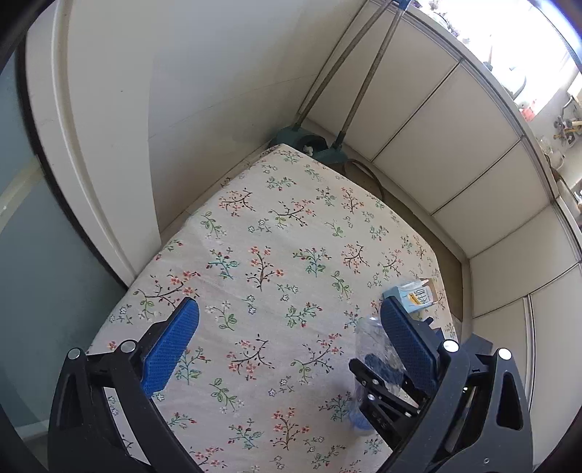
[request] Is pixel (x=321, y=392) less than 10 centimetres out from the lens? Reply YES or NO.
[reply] NO
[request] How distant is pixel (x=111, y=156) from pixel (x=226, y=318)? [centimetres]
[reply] 20.0 centimetres
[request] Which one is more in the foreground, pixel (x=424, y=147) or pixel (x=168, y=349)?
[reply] pixel (x=168, y=349)
